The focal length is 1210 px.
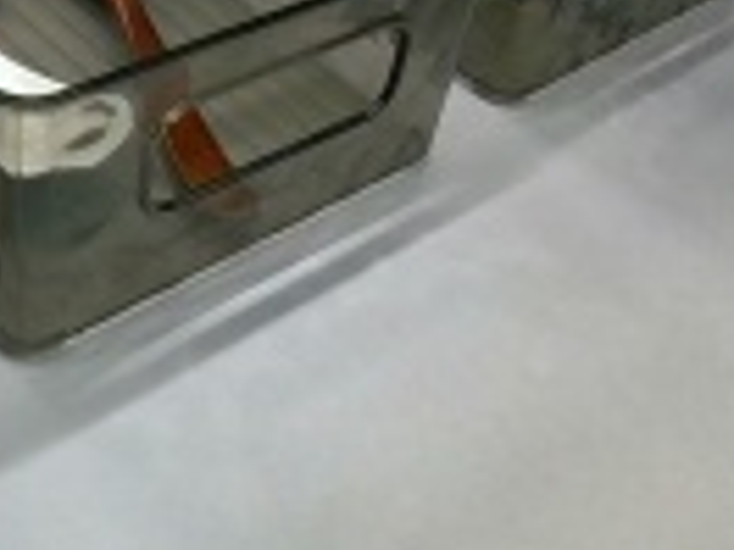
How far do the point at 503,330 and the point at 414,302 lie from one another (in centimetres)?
2.5

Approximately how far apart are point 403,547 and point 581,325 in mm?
93

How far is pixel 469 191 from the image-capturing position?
361 mm

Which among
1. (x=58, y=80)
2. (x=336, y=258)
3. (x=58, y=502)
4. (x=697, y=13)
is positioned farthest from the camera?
(x=697, y=13)

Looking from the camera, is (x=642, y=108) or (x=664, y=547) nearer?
(x=664, y=547)

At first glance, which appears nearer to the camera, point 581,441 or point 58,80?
point 581,441

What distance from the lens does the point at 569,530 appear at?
27.9 centimetres

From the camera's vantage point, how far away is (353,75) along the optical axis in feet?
1.23

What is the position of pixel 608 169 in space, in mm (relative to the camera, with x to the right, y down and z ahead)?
(75, -33, 382)

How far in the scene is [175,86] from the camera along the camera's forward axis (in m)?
0.26

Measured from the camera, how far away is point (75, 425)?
271 mm

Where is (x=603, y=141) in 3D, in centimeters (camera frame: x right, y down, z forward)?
(7.5, -4.2, 39.1)

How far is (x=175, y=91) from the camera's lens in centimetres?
25.6

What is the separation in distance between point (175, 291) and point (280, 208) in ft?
0.12

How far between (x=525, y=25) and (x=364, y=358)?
130 mm

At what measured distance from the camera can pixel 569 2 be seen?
37.7cm

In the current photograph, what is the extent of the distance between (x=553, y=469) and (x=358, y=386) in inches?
2.01

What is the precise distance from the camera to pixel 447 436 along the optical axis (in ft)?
0.96

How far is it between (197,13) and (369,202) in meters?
0.10

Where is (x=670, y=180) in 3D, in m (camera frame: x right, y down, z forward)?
(0.094, -0.029, 0.384)

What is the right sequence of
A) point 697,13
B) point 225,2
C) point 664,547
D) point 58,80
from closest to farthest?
point 664,547 < point 58,80 < point 225,2 < point 697,13

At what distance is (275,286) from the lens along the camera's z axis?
0.32 metres

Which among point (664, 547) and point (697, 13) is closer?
point (664, 547)
